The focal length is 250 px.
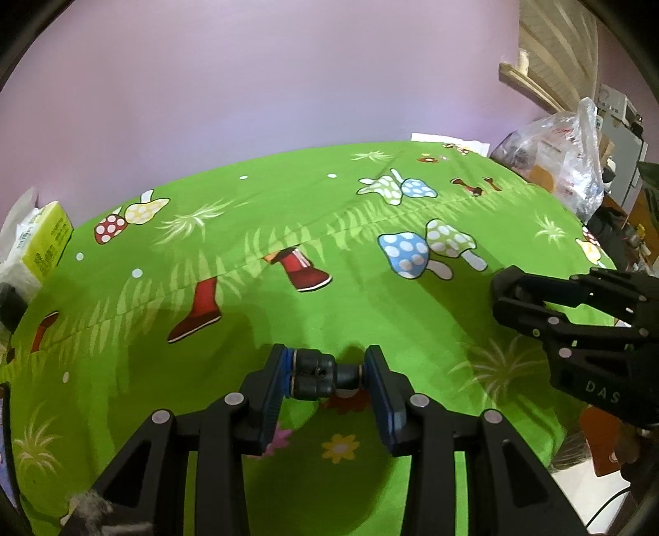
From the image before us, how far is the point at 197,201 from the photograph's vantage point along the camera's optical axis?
255 millimetres

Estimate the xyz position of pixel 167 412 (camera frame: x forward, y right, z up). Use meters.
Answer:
(0.065, -0.053, -0.043)

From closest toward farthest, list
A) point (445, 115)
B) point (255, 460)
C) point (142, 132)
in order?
point (255, 460)
point (142, 132)
point (445, 115)

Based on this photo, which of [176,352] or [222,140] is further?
[222,140]

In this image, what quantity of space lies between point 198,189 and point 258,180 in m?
0.08

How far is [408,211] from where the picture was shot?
235 millimetres

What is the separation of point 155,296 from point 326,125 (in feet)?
1.11

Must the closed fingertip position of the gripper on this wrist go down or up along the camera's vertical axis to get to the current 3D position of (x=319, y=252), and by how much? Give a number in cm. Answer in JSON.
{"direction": "up", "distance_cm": 5.9}

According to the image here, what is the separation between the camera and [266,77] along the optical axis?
0.824 feet

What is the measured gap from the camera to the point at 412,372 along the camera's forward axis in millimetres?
129

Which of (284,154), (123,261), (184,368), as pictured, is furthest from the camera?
(284,154)

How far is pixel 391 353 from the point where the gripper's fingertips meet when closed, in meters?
0.04

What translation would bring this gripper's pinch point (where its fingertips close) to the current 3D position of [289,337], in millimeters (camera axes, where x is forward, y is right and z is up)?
(15, -21, 4)

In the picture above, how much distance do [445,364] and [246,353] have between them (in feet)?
0.38

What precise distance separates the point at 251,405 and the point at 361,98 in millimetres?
429

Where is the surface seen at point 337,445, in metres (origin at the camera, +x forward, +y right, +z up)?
(0.103, 0.005, -0.077)

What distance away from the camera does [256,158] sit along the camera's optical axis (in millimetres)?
333

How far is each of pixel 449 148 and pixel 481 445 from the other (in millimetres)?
513

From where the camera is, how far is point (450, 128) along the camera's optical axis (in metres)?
0.43

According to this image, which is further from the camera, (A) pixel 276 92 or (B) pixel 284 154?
(B) pixel 284 154

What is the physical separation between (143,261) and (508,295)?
0.30 metres

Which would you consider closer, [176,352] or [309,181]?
[176,352]

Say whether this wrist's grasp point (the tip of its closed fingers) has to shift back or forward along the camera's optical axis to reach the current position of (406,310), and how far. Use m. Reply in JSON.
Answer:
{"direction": "forward", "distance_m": 0.027}

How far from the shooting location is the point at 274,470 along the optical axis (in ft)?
0.31

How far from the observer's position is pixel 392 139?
408mm

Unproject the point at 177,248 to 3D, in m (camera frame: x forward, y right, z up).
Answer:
(0.199, -0.133, 0.032)

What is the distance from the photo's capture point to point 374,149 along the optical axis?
36.3 cm
